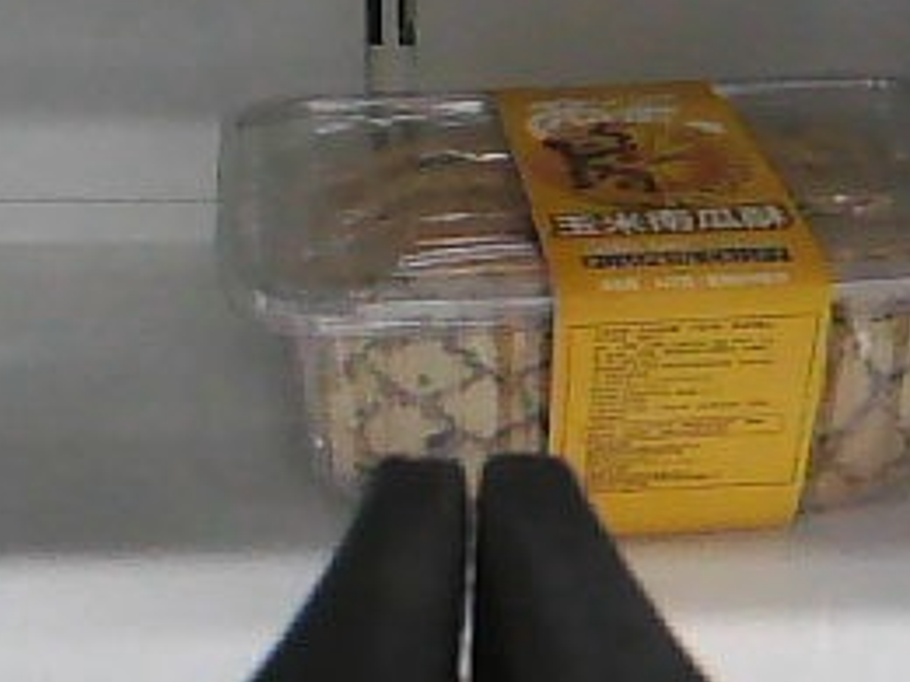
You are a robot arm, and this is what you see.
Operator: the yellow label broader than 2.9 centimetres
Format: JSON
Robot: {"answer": true}
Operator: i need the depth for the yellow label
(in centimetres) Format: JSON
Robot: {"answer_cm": 44}
